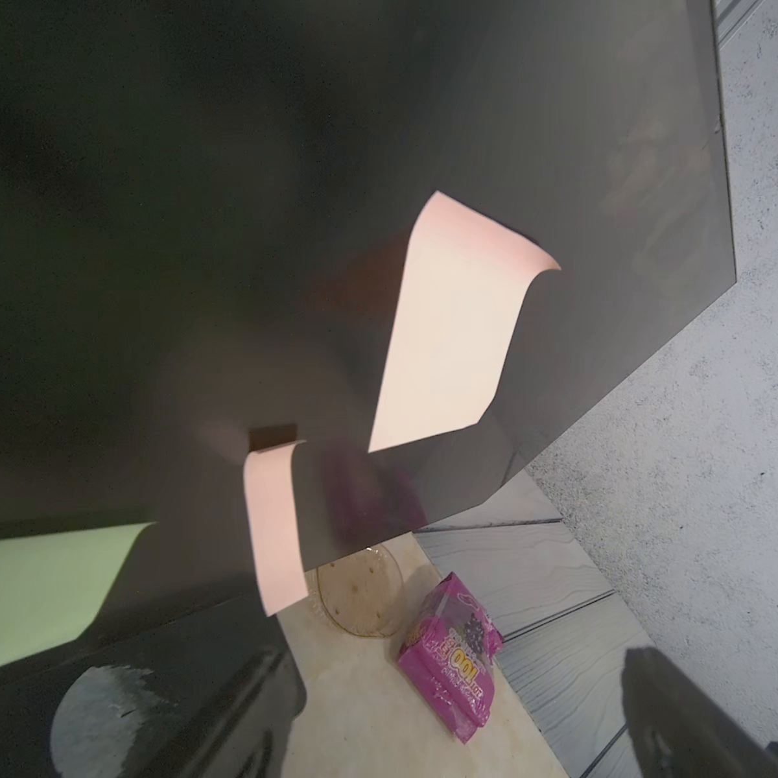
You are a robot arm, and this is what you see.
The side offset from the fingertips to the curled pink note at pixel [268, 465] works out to 6.7 centimetres to the left.
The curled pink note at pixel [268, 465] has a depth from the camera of 17.1 centimetres.
